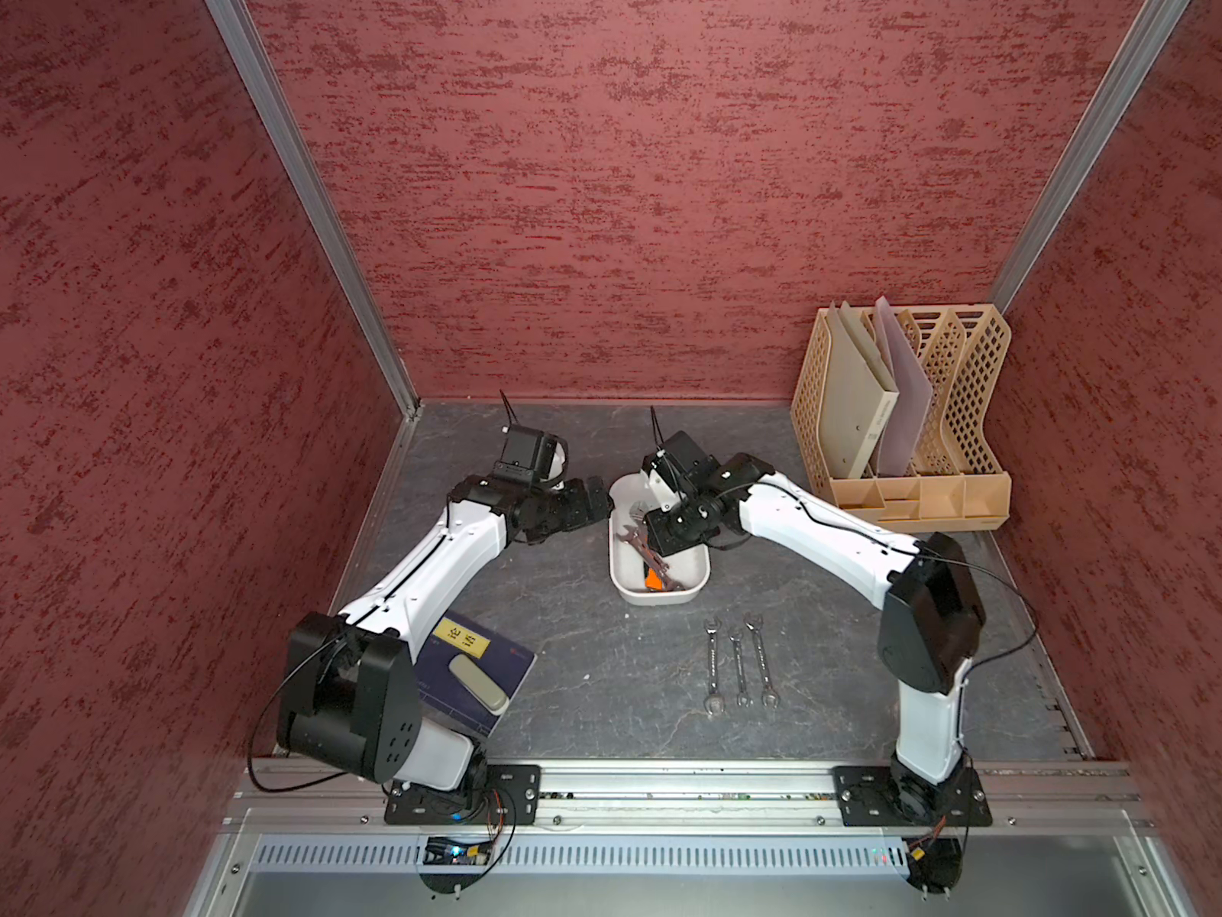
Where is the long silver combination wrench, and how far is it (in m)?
(713, 704), 0.831 m
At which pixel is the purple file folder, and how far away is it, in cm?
(898, 446), 100.8 cm
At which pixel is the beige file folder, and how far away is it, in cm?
(859, 405), 86.5 cm
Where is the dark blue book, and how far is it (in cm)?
(501, 662), 86.6 cm
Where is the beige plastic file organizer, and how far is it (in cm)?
(955, 478), 99.5 cm
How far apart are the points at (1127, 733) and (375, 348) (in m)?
1.412
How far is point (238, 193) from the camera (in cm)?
75.0
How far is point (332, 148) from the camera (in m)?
0.853
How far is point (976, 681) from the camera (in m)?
0.865
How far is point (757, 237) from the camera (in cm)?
96.0
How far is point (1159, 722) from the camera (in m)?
0.728
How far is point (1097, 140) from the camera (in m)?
0.823
